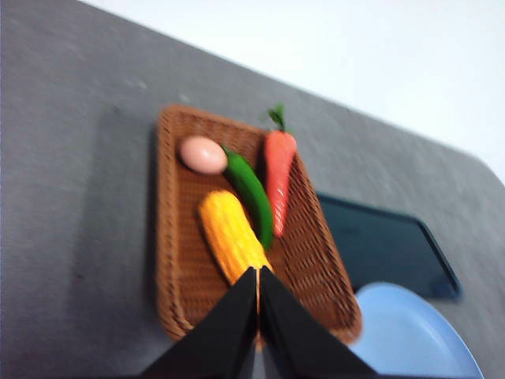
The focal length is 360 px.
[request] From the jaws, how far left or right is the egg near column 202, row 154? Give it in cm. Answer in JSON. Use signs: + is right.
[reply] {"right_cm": -6.9}
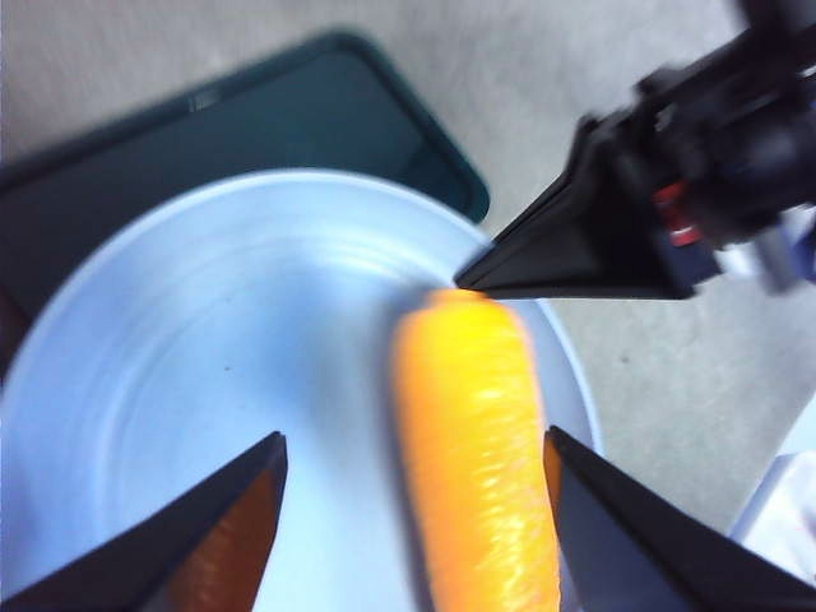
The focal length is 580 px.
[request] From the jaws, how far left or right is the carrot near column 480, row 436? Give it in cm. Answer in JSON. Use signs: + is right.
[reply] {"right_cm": 2.2}
